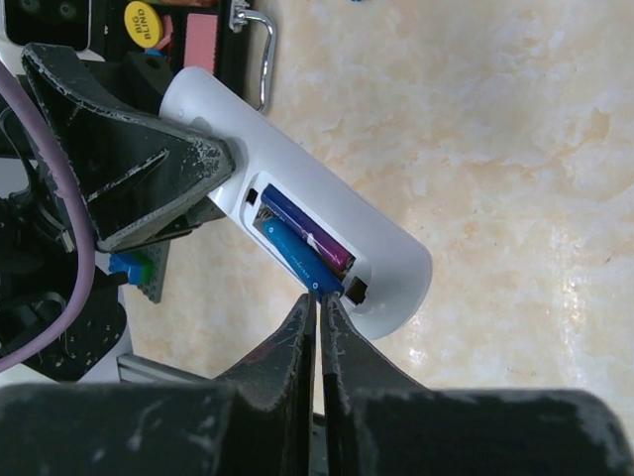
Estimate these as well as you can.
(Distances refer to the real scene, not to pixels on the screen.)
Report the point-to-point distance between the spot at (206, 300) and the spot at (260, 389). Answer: ~53.1 cm
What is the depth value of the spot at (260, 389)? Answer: ~7.0 cm
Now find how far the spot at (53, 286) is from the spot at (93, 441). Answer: ~29.2 cm
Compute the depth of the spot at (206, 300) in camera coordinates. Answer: ~58.0 cm
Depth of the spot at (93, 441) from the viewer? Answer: ~3.2 cm
